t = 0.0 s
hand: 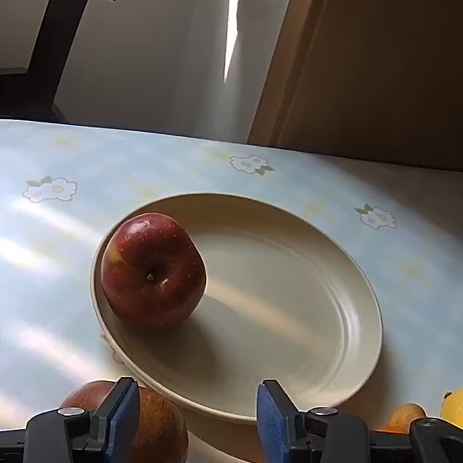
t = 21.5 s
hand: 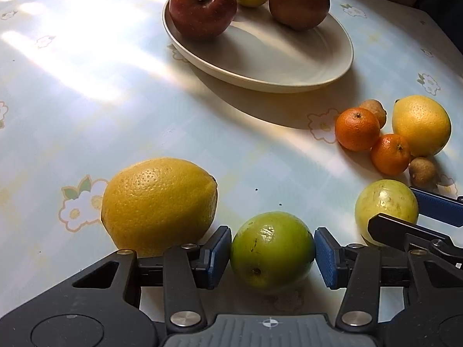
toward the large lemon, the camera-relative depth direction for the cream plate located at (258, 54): closer
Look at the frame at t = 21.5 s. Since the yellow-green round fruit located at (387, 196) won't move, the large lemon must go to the right in the image to meet it.
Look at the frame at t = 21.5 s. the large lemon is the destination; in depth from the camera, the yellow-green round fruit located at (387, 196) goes closer
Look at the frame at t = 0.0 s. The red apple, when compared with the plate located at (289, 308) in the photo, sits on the left.
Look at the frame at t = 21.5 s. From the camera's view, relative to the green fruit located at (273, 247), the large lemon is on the left.
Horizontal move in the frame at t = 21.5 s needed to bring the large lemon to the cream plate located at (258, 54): right.
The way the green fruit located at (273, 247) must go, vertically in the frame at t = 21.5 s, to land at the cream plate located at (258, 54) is up.
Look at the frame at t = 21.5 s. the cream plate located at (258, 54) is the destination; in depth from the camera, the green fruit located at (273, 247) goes farther
